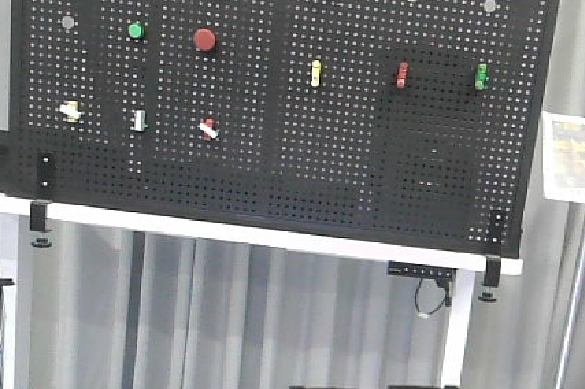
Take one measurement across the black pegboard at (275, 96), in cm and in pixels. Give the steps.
Physical size ≈ 99.1 cm
Edges: (12, 90), (540, 103)
Apparent size = √((540 − 12)² + (103 − 90)²) = 528 px
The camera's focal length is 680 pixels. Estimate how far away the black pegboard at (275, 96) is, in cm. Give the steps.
Distance = focal length × physical size / apparent size = 680 × 99.1 / 528 = 127.6 cm
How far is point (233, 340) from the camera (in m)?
2.05
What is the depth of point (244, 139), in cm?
129.9
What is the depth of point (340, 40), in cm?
126.8
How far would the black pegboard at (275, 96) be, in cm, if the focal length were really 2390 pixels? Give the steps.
Distance = focal length × physical size / apparent size = 2390 × 99.1 / 528 = 448.6 cm
